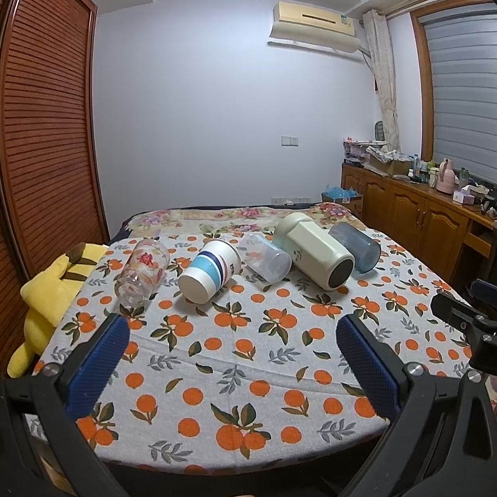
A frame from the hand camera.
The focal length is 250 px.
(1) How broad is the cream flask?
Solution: 8 centimetres
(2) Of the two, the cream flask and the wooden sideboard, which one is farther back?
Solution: the wooden sideboard
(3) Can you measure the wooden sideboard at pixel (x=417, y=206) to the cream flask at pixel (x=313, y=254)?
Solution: 152 centimetres
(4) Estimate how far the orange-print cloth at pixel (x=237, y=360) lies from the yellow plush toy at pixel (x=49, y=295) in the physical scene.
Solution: 46 centimetres
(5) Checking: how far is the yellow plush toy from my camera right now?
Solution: 44 centimetres
